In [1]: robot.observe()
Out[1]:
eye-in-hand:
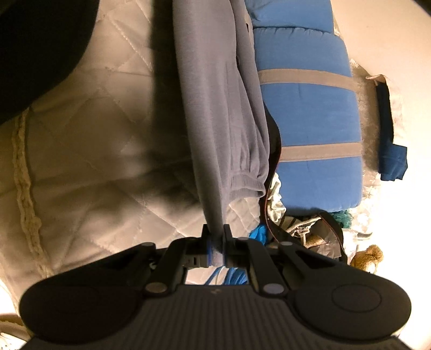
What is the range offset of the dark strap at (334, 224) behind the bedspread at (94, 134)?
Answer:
39.3 cm
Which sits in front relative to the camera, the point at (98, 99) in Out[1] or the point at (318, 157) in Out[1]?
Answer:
the point at (98, 99) in Out[1]
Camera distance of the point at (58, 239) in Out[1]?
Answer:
9.1 cm
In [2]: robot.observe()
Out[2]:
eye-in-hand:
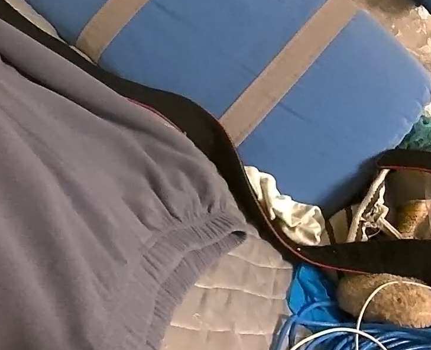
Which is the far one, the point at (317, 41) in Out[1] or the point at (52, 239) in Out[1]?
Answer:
the point at (317, 41) in Out[1]
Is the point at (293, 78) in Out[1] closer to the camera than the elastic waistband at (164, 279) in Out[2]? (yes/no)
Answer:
no
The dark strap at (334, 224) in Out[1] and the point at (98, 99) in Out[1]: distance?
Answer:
61.1 cm
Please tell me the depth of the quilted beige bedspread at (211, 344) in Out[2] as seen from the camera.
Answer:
30.2 cm
